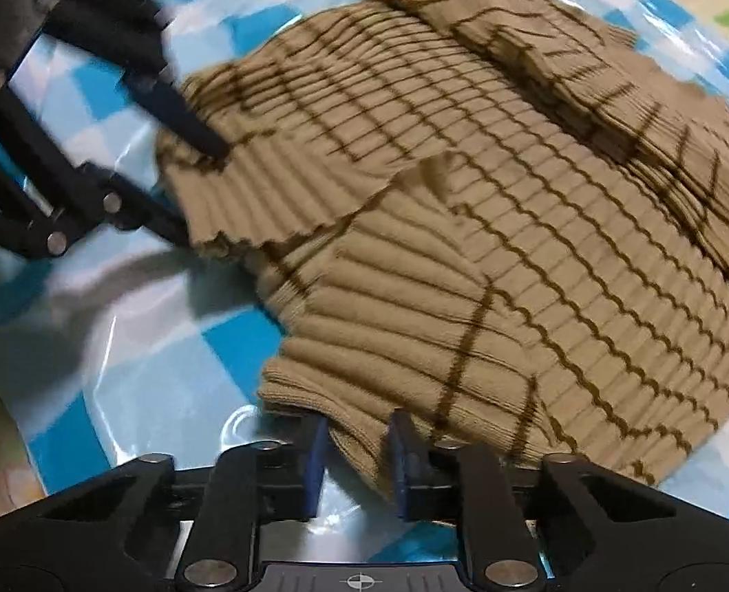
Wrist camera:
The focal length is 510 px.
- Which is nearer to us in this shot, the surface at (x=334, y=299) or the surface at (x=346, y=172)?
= surface at (x=334, y=299)
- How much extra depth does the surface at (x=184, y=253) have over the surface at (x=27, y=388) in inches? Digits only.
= 1.7
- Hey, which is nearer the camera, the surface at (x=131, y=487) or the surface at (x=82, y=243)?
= surface at (x=131, y=487)
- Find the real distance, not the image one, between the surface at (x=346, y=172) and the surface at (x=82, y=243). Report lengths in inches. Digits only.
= 4.7
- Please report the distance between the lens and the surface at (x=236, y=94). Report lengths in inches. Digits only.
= 10.2
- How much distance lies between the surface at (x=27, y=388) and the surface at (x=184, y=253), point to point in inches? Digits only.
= 3.4
